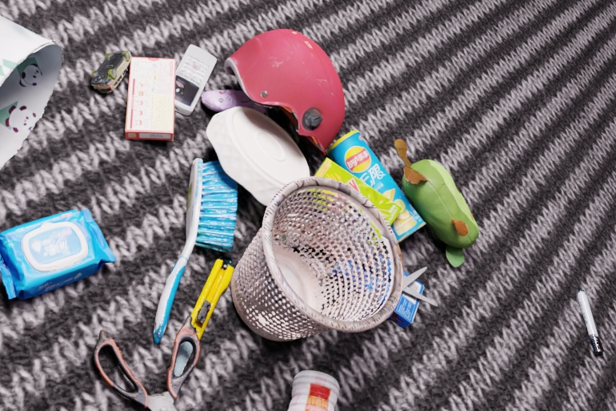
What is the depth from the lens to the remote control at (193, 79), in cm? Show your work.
Edges: (204, 49), (176, 111)
Real span across the line of sight ≈ 12.0 cm
Apparent span = sqrt((204 - 176)^2 + (111 - 49)^2) = 68 px
Focal length ≈ 730 px
Depth = focal length * real span / apparent span = 730 * 12.0 / 68 = 128.8 cm
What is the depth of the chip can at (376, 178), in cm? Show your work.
Edges: (338, 137), (410, 234)
Real span across the line of sight ≈ 21.8 cm
Apparent span = sqrt((410 - 338)^2 + (234 - 137)^2) = 121 px
Depth = focal length * real span / apparent span = 730 * 21.8 / 121 = 131.5 cm
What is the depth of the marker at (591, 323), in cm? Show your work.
Edges: (580, 290), (599, 356)
Real span across the line of sight ≈ 13.4 cm
Apparent span = sqrt((599 - 580)^2 + (356 - 290)^2) = 69 px
Depth = focal length * real span / apparent span = 730 * 13.4 / 69 = 141.8 cm
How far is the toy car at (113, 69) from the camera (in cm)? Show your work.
Edges: (126, 50), (96, 91)
Real span across the line of sight ≈ 8.4 cm
Apparent span = sqrt((126 - 96)^2 + (91 - 50)^2) = 51 px
Depth = focal length * real span / apparent span = 730 * 8.4 / 51 = 120.2 cm
